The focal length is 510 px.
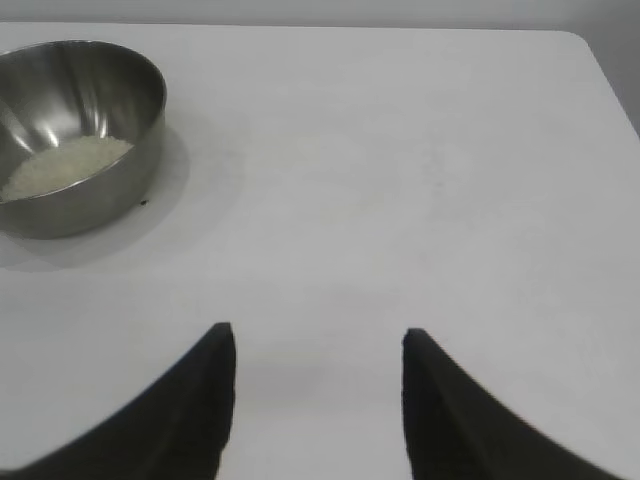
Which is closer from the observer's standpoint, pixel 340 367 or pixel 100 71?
pixel 340 367

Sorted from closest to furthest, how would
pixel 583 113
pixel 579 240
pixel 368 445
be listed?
pixel 368 445
pixel 579 240
pixel 583 113

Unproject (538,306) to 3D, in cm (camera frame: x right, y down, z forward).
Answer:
(16.0, 5.8, 38.4)

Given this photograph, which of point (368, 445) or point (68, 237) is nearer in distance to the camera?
point (368, 445)

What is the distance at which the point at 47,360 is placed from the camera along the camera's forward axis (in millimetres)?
362

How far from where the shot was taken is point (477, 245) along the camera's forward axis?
42.2 cm

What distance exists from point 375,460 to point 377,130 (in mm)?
316

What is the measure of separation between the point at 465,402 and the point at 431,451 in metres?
0.02

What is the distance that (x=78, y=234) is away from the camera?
1.430 feet

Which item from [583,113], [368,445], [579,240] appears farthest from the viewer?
[583,113]

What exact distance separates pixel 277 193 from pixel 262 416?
0.20 meters

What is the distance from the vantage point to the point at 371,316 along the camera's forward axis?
380 mm

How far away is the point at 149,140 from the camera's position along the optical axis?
40.2 cm

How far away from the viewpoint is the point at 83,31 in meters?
0.65

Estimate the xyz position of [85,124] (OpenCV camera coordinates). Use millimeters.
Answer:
(-232, -102, 506)

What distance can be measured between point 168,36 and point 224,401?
61.8 centimetres

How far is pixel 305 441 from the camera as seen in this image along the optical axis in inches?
12.70

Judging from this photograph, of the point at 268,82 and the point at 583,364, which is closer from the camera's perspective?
the point at 583,364

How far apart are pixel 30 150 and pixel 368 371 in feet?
1.24

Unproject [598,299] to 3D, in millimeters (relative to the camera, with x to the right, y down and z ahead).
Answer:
(205, 53, 387)

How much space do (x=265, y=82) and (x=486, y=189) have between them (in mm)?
271

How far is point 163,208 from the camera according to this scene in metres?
0.46

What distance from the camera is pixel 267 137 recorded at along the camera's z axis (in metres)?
0.51
